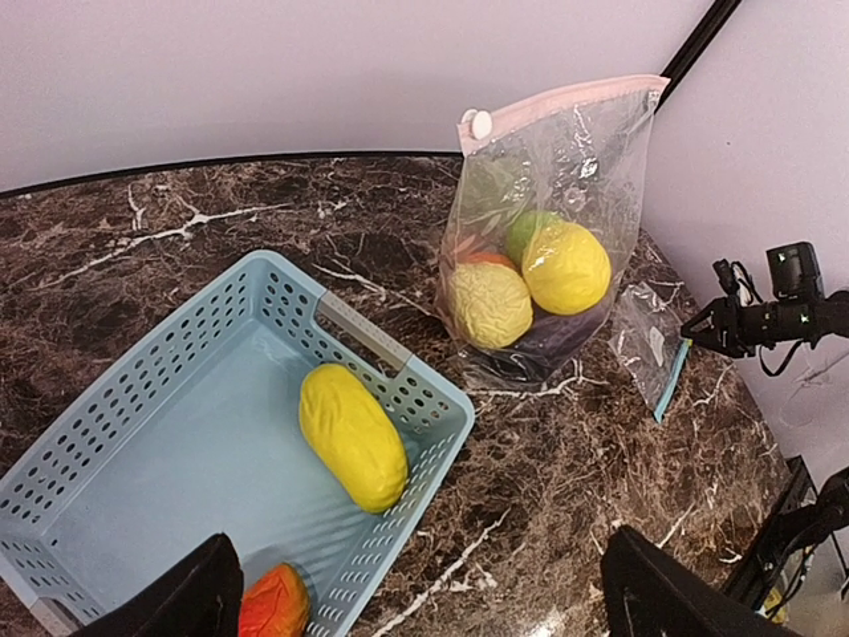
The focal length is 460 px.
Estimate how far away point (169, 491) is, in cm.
28.7
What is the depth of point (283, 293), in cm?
34.7
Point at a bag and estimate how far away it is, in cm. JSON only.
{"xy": [544, 222], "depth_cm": 35.1}
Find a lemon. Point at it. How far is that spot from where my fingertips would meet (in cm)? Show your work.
Where the fingertips would meet: pixel (424, 562), depth ≈ 9.2 cm
Lemon: pixel (564, 262), depth ≈ 35.0 cm
Forward = object depth - fingertip depth = 35.0 - 9.2 = 25.8 cm
Right of the fingertips ≈ 11.8 cm
Down from the fingertips ≈ -10.1 cm
Total distance = √(forward² + right² + down²) = √(25.8² + 11.8² + (-10.1)²) = 30.1 cm
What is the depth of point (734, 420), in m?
0.579
